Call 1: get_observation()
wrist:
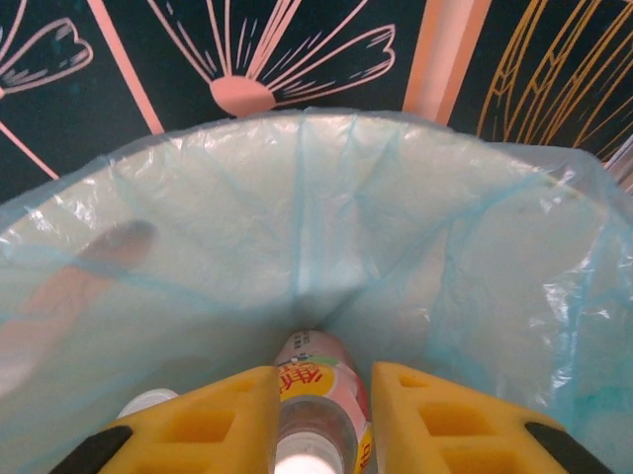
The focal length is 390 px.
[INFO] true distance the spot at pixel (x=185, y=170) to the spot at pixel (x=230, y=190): 2.2 centimetres
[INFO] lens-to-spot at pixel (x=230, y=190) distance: 17.6 centimetres
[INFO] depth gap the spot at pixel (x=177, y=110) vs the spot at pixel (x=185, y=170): 8.9 centimetres
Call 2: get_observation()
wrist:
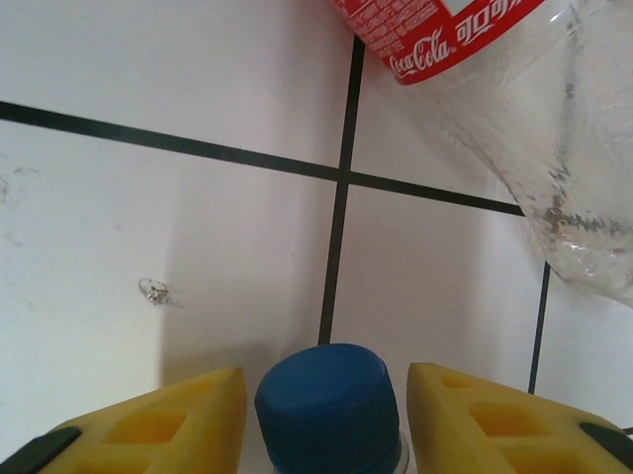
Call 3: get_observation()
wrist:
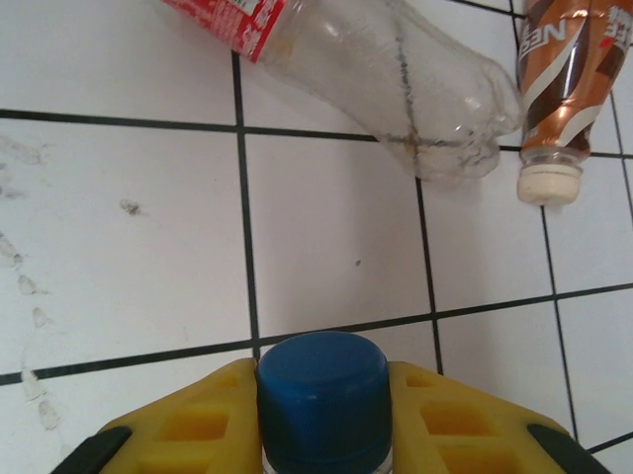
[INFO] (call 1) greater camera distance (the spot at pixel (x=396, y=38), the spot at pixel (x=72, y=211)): The spot at pixel (x=396, y=38)
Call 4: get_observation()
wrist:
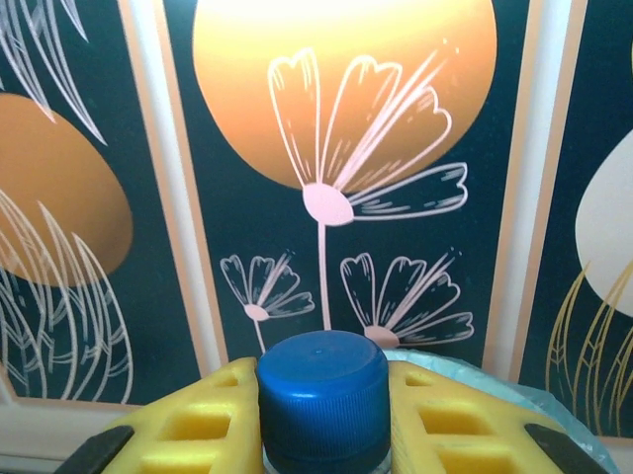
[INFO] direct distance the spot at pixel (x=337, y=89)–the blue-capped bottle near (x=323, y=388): 32.4 centimetres
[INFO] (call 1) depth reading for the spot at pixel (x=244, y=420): 6.6 centimetres
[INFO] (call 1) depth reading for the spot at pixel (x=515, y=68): 28.3 centimetres
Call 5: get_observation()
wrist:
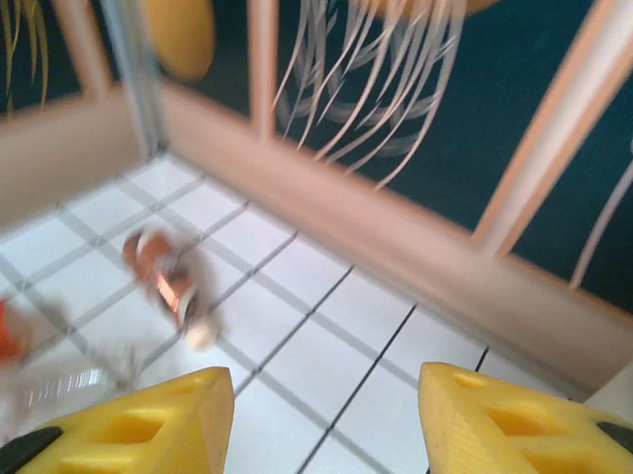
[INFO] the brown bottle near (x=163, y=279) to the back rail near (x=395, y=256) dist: 30.6 centimetres
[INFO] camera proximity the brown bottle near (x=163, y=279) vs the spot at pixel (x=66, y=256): The brown bottle near (x=163, y=279)
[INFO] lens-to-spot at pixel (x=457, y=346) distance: 47.8 centimetres
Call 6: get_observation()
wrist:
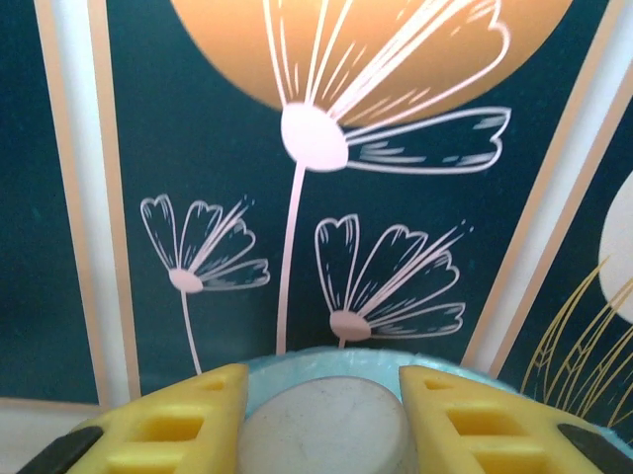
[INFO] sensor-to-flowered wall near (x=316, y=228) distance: 30.8 centimetres
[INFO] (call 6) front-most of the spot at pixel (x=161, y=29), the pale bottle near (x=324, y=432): The pale bottle near (x=324, y=432)
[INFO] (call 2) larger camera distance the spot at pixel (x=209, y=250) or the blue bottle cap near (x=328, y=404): The spot at pixel (x=209, y=250)
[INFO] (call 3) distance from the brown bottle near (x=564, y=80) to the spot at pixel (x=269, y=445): 25.3 centimetres
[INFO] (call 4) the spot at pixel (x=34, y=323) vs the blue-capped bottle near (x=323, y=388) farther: The spot at pixel (x=34, y=323)
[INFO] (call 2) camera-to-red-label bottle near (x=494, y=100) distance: 14.1 centimetres
